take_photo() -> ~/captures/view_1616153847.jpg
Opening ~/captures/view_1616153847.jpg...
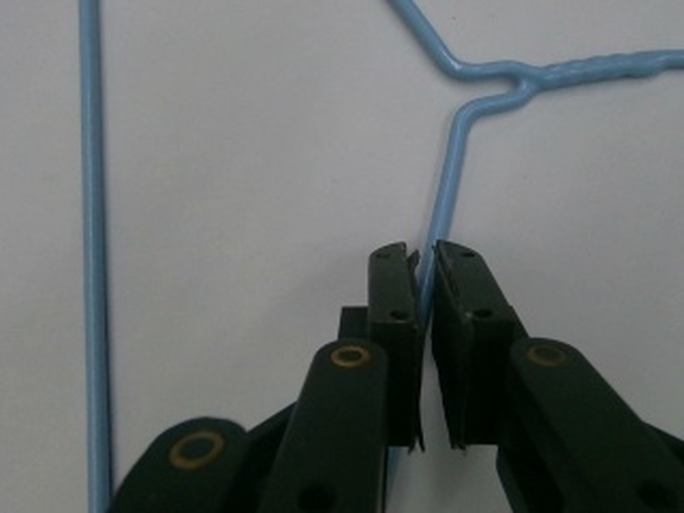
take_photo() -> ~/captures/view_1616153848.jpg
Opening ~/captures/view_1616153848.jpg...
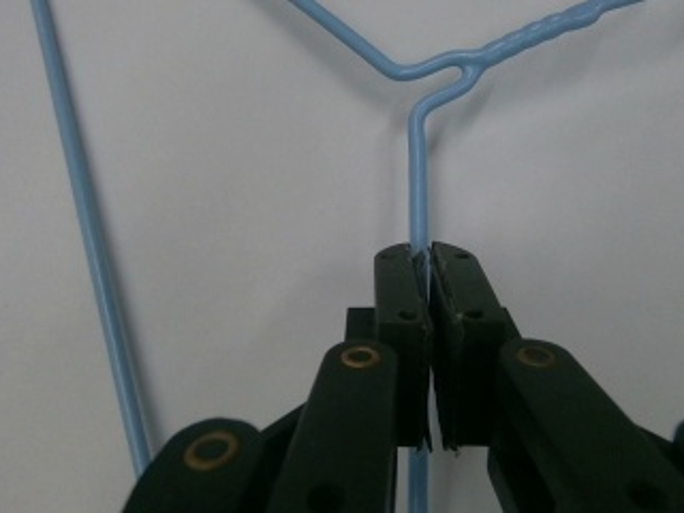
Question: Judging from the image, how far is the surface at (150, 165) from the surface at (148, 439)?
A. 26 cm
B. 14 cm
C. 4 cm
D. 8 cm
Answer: D

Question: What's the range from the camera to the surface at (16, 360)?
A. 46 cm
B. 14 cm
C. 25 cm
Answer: B

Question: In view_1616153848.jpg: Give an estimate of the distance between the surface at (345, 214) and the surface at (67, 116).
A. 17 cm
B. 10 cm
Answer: B

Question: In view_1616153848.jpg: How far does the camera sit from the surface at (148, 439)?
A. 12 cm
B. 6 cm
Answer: A

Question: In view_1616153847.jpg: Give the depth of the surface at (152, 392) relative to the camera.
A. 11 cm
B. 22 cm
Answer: A

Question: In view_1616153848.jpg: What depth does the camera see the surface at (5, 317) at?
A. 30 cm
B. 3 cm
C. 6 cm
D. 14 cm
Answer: D

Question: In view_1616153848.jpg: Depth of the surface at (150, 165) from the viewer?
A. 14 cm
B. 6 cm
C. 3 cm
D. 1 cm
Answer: A

